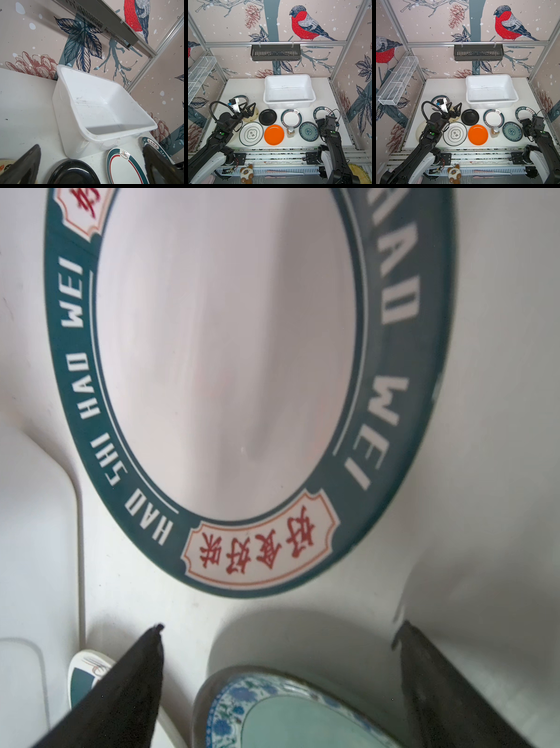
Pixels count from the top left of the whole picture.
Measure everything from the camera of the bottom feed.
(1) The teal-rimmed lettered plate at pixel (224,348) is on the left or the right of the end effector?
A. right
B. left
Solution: B
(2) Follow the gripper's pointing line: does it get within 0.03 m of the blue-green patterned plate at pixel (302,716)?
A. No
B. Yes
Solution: A
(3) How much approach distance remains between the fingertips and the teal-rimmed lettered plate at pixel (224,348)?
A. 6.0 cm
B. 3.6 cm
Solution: A
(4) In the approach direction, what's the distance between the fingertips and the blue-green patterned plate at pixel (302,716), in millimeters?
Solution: 8 mm.
